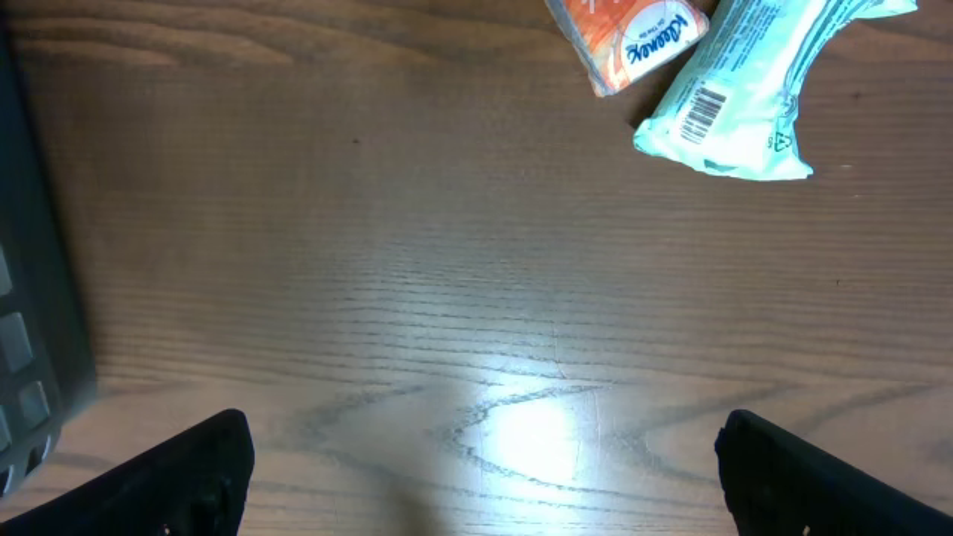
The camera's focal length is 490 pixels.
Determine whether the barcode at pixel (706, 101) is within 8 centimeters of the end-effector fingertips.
No

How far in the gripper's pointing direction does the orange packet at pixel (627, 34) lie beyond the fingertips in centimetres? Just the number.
16.0

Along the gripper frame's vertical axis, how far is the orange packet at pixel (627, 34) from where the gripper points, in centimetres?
7.2 up

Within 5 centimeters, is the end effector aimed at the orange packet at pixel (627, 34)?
No

